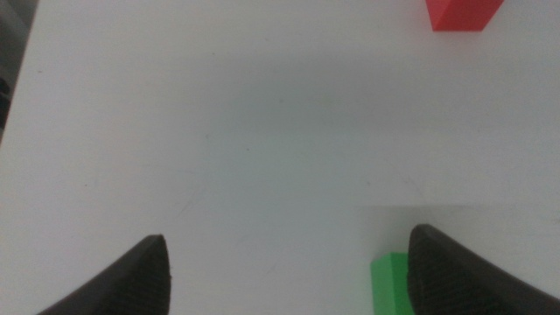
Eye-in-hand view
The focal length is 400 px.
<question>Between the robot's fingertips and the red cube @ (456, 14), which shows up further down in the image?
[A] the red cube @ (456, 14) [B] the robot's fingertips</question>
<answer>[B] the robot's fingertips</answer>
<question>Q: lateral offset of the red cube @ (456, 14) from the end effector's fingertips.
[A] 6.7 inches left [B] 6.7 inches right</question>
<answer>[B] 6.7 inches right</answer>
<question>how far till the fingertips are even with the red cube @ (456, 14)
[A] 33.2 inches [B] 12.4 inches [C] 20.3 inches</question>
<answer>[B] 12.4 inches</answer>
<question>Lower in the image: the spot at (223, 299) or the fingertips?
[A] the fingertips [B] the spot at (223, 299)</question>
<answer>[B] the spot at (223, 299)</answer>
